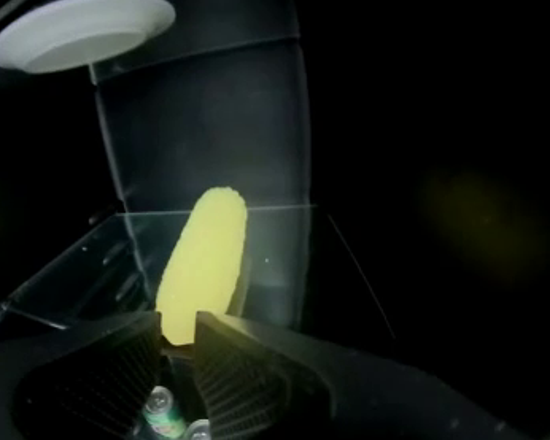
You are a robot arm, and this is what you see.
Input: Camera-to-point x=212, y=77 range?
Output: 0.263 meters.
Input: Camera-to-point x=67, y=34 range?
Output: 0.100 meters.
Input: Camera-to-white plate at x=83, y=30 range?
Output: 0.106 meters.
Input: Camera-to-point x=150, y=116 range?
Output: 0.277 meters.
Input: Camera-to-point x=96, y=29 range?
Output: 0.112 meters.
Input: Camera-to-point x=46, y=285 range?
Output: 0.176 meters.
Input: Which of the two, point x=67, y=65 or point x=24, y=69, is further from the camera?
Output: Point x=67, y=65.
